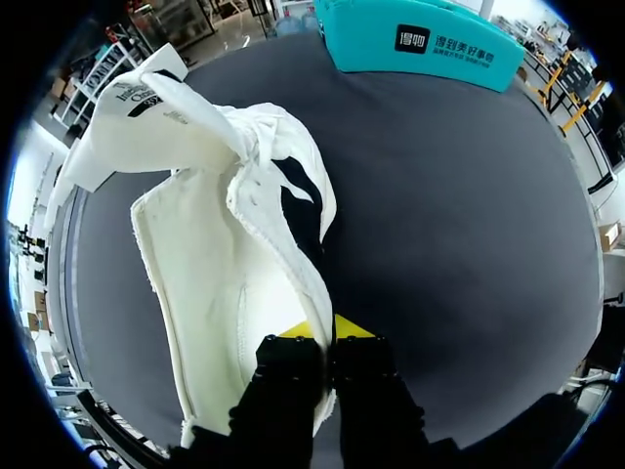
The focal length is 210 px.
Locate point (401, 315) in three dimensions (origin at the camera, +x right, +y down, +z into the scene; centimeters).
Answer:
(7.3, 7.3, 18.1)

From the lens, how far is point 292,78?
0.267 metres

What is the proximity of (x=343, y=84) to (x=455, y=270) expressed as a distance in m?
0.305

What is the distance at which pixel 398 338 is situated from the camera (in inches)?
6.94

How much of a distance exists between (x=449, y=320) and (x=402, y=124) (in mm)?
245

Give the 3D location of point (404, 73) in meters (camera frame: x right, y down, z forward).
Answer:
(0.138, -0.297, 0.256)

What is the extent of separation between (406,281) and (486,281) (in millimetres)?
104

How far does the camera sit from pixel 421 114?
23.1cm

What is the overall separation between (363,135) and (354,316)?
20.7 cm

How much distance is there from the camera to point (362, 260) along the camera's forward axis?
196 mm

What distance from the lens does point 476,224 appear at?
193 mm

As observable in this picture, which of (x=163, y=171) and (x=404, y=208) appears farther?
(x=163, y=171)

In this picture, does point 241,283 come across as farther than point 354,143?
No

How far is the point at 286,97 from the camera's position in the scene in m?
0.256

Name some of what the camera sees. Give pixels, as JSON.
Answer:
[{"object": "white shoe", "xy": [196, 274]}]

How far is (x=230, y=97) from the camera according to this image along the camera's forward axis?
0.894 ft

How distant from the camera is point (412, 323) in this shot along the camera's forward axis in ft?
0.584
